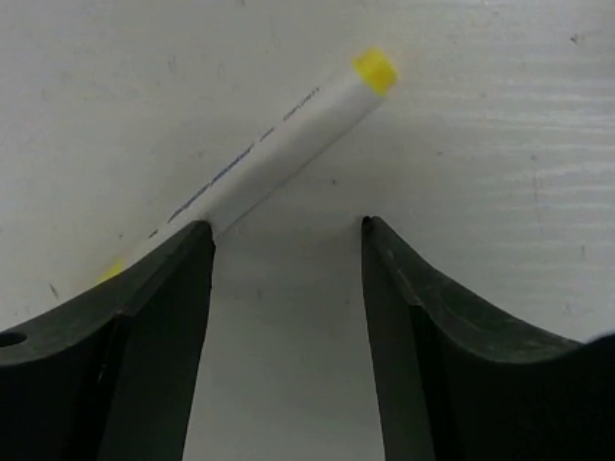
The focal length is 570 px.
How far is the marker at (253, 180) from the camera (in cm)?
15.6
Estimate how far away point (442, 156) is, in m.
0.144
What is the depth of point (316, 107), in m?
0.149
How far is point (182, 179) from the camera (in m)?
0.160
